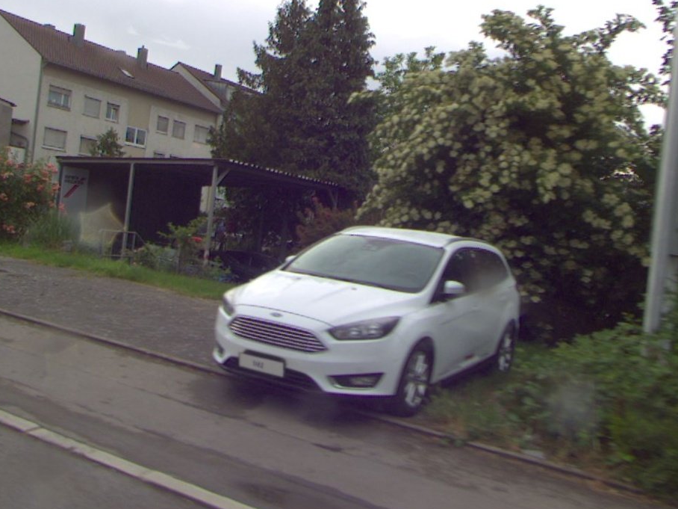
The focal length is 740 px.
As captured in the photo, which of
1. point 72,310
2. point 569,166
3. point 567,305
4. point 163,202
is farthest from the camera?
point 163,202

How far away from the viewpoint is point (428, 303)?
245 inches

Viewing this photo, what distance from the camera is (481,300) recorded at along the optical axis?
7.24 m

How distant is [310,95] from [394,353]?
80.9 feet

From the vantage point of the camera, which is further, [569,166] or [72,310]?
[569,166]

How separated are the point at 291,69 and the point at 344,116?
2840mm

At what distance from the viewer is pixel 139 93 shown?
53208 millimetres

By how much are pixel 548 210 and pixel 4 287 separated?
803 cm

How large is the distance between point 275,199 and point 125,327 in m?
24.3

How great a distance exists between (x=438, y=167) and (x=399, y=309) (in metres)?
6.18

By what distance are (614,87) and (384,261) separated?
594 centimetres

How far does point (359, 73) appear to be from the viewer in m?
30.4

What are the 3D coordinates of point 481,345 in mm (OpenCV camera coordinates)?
(1385, 849, 7281)

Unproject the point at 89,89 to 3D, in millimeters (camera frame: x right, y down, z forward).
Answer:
(-17020, -10803, 49298)

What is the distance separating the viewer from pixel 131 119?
52.8 m

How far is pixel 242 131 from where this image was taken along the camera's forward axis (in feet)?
97.2

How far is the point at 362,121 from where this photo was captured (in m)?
29.7

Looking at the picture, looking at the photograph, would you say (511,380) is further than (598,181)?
No

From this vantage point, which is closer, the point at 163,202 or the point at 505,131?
the point at 505,131

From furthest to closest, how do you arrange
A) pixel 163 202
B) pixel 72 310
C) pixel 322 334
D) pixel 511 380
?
pixel 163 202 → pixel 72 310 → pixel 511 380 → pixel 322 334

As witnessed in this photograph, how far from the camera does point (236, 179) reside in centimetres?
2746

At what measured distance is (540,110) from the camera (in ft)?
34.0

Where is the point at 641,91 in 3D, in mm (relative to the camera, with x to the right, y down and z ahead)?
(5002, -2595, 12255)
